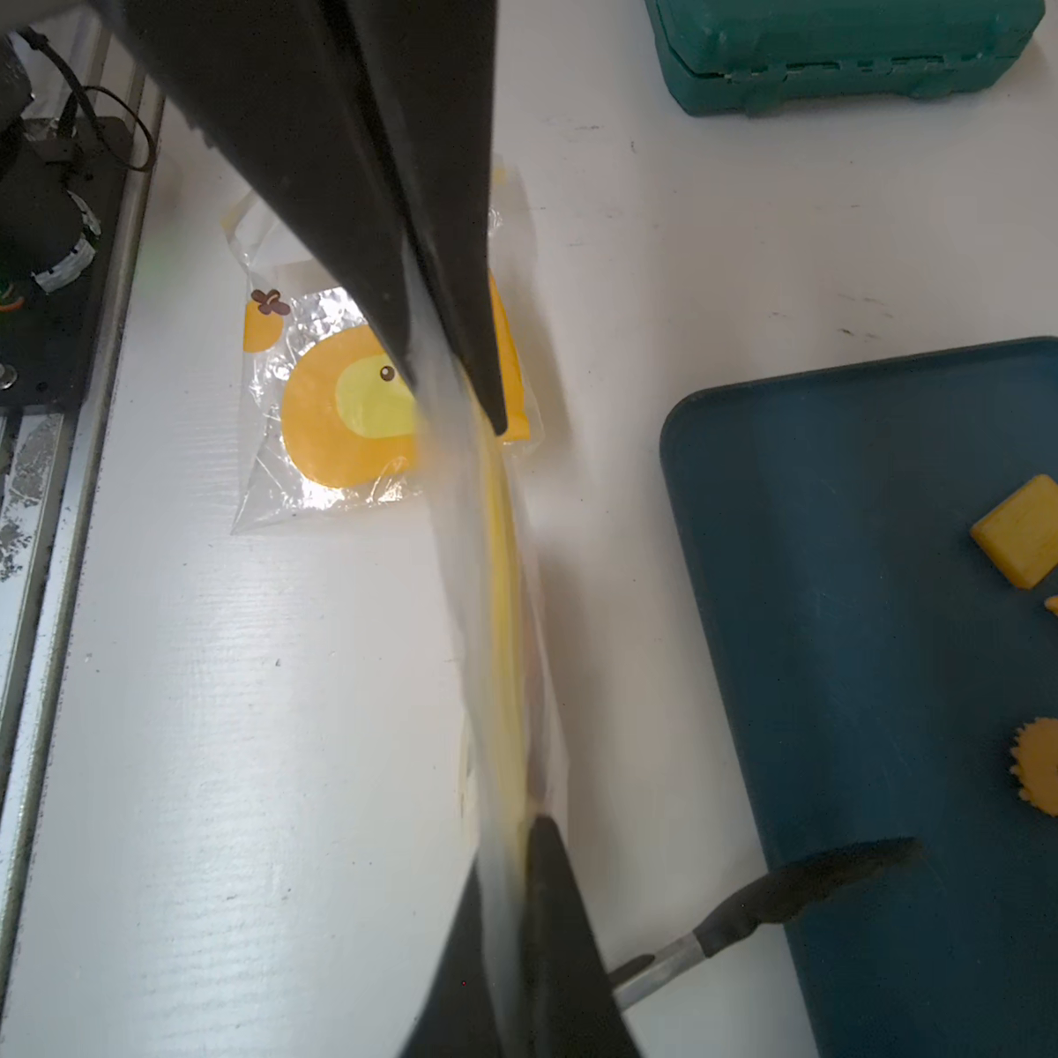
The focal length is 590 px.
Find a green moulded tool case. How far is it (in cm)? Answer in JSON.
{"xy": [745, 53], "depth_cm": 37.6}
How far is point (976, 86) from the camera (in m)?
0.414
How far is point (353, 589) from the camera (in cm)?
29.5
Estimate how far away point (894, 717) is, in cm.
27.5
